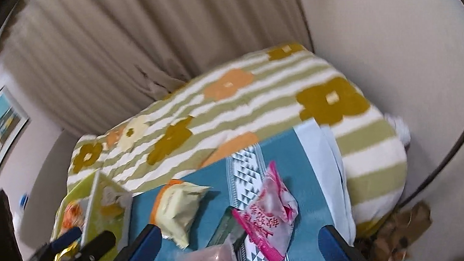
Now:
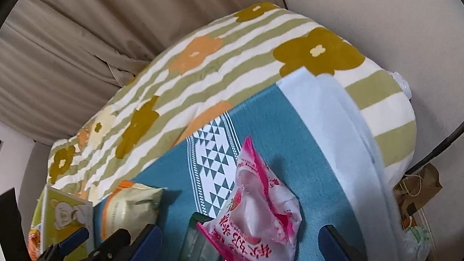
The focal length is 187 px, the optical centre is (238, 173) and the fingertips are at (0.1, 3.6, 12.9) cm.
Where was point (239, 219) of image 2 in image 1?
[262, 205]
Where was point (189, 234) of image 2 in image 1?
[224, 219]
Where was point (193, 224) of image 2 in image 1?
[228, 212]
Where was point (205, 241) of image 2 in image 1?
[235, 223]
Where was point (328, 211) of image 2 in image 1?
[316, 212]
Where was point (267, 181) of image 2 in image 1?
[280, 187]
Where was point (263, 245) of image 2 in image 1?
[274, 218]
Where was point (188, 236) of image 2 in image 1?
[223, 220]
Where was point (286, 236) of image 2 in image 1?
[287, 218]
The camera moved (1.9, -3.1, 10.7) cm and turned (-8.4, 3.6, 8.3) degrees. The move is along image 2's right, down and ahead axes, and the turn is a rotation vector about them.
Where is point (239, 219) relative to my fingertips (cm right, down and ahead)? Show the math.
Match in image 1: (262, 205)
Lens distortion: small
With the camera's turn undone = (262, 205) rotated by (8.4, -3.6, -8.3) degrees = (252, 174)
Shift in y = 174 - 219 = -45 px
Pixels from centre = 174 - 173 = 1 px
Depth = (focal length * move down - pixels from centre * move ahead) / shift = (187 * (-3.1) - 1 * 10.7) / (-45) = (-579.7 - 10.7) / (-45) = -590.4 / (-45) = 13.1 cm
Right of the camera = (x - centre x) * depth / focal length = (239 - 238) * 13.1 / 187 = 0.1 cm
Down from the camera = (y - centre y) * depth / focal length = (219 - 173) * 13.1 / 187 = 3.2 cm
Offset = (right, down, depth) - fingertips = (0.1, 3.2, 13.1) - (0.1, 3.6, 12.9) = (0.0, -0.4, 0.2) cm
Is that point where the fingertips would close? yes
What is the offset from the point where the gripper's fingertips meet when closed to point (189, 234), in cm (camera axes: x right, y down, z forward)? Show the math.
Match in image 1: (224, 219)
Lens distortion: small
With the camera's turn undone = (224, 219) rotated by (8.4, -3.6, -8.3) degrees = (217, 193)
Shift in y = 193 - 234 = -41 px
Pixels from centre = 193 - 173 = 20 px
Depth = (focal length * move down - pixels from centre * move ahead) / shift = (187 * (-3.1) - 20 * 10.7) / (-41) = (-579.7 - 214) / (-41) = -793.7 / (-41) = 19.4 cm
Right of the camera ≈ -5.3 cm
Down from the camera ≈ 6.7 cm
Offset = (right, down, depth) - fingertips = (-5.3, 6.7, 19.4) - (0.1, 3.6, 12.9) = (-5.4, 3.1, 6.5) cm
Is that point where the fingertips would close? no
